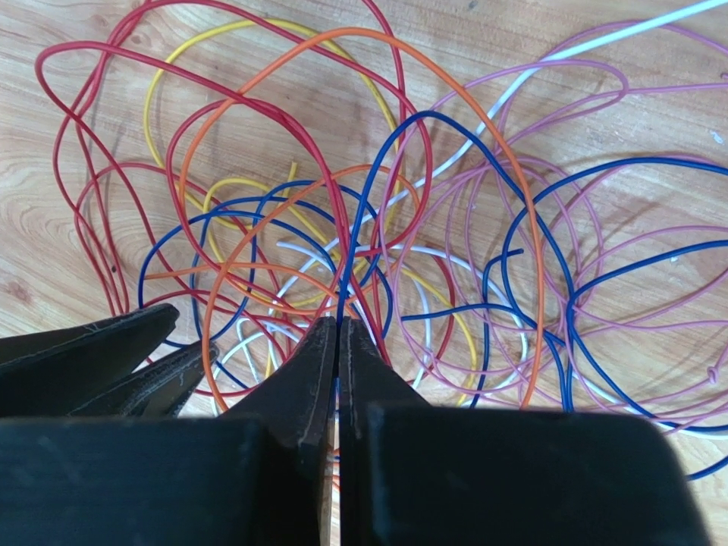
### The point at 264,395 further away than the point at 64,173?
No.

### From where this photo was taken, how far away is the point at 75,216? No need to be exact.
223 millimeters.

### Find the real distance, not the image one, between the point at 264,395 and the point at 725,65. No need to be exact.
157 millimeters.

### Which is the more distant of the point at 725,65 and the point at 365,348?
The point at 725,65.

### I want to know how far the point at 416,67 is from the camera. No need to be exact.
164 millimeters.

